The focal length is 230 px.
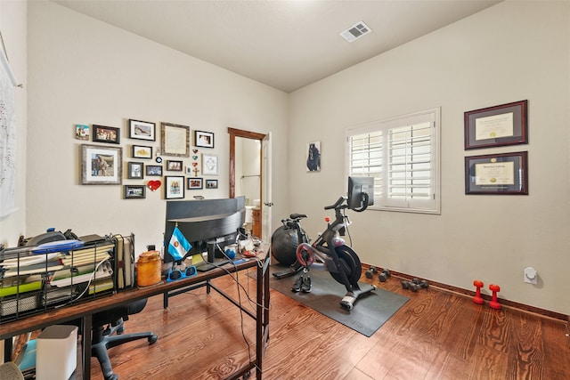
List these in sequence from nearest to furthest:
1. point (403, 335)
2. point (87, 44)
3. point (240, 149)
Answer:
point (403, 335) < point (87, 44) < point (240, 149)

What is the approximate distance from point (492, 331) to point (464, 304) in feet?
1.48

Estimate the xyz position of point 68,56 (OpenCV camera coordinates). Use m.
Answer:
(-2.29, -1.41, 2.40)

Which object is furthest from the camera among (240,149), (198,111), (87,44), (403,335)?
(240,149)

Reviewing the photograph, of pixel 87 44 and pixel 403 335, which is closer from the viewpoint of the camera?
pixel 403 335

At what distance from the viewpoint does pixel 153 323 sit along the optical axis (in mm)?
2000

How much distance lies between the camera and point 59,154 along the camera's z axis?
92.4 inches

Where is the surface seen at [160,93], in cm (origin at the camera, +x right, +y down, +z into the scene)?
(-165, -128, 302)

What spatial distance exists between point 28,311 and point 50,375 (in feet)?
1.11

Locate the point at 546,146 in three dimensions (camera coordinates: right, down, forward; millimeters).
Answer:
(2443, -408, 2123)

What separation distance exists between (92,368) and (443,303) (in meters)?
3.09

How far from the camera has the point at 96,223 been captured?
2562 mm

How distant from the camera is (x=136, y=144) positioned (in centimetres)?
282

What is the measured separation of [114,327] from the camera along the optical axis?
1.75m

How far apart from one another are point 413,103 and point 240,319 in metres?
3.24

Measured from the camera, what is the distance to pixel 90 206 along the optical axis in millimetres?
2518

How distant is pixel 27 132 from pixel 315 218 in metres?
3.80

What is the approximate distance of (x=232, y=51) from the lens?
10.5ft

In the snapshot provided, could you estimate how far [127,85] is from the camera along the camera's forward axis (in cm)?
276

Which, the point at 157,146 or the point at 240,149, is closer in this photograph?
the point at 157,146

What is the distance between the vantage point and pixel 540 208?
2.16 metres

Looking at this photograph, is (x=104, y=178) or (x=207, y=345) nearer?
(x=207, y=345)

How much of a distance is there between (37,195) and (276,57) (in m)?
3.27
